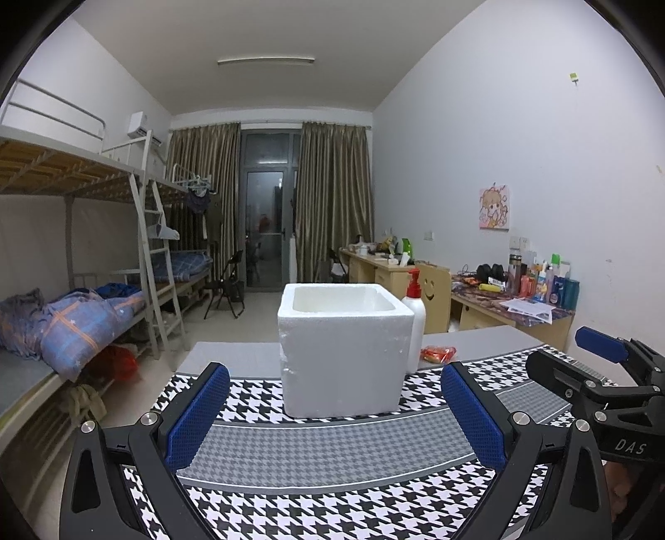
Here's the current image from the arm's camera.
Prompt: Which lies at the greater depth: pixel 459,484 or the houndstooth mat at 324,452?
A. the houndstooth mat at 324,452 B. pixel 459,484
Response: A. the houndstooth mat at 324,452

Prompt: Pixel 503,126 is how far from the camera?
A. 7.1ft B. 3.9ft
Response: B. 3.9ft

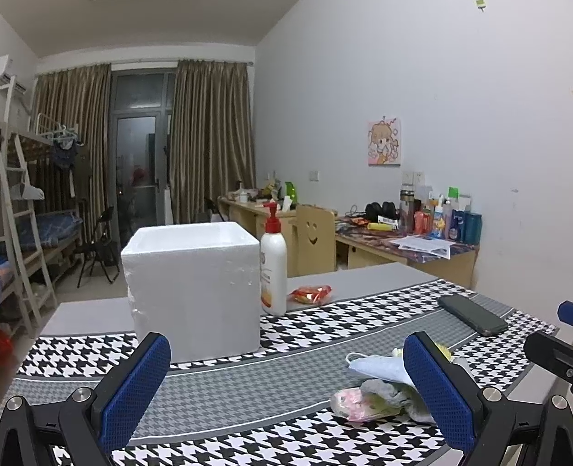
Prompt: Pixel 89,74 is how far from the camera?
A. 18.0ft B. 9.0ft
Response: B. 9.0ft

